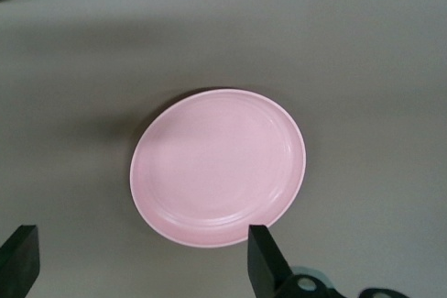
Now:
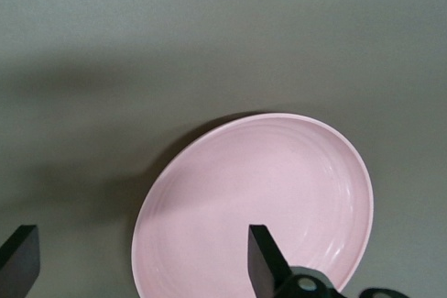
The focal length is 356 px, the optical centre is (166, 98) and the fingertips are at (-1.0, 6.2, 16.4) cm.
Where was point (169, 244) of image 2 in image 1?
[157, 165]
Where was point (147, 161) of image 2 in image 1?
[150, 107]
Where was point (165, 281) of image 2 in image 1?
[151, 189]
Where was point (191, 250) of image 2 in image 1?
[172, 173]
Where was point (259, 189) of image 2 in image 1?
[226, 141]
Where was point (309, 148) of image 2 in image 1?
[264, 118]
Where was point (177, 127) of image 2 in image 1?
[174, 89]
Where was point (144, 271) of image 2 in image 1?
[137, 178]
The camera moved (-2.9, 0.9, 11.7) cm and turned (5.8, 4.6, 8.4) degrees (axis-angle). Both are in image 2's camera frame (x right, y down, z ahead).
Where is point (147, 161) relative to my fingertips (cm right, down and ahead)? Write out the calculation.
In image 1: (150, 107)
Lens distortion: small, but the shift is too small to rely on once the turn is undone
Depth by eye ~ 25.7 cm
Right of the camera = (x - centre x) * depth / focal length = (147 - 166) * 25.7 / 356 = -1.4 cm
Down from the camera = (y - centre y) * depth / focal length = (161 - 98) * 25.7 / 356 = 4.5 cm
Offset = (right, down, depth) - fingertips = (-1.4, 4.5, 25.7) - (-1.0, 6.2, 16.4) = (-0.4, -1.7, 9.3) cm
If I closed now, would that point be between the fingertips? no
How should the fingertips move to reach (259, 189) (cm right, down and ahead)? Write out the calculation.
In image 1: (226, 141)
Lens distortion: small
Corrected for the turn = (226, 141) rotated by (-5.8, -4.6, -8.4) degrees = (206, 170)
Parallax in x = 206 - 259 = -53 px
Pixels from centre = 206 - 166 = 40 px
Depth = (focal length * move right - pixels from centre * move ahead) / parallax = (356 * (-2.9) - 40 * 11.7) / (-53) = (-1032.4 - 468) / (-53) = -1500.4 / (-53) = 28.3 cm
Right of the camera = (x - centre x) * depth / focal length = (259 - 166) * 28.3 / 356 = 7.4 cm
Down from the camera = (y - centre y) * depth / focal length = (189 - 98) * 28.3 / 356 = 7.2 cm
Offset = (right, down, depth) - fingertips = (7.4, 7.2, 28.3) - (-1.0, 6.2, 16.4) = (8.4, 1.0, 11.9) cm
If I closed now, would that point be between the fingertips? no
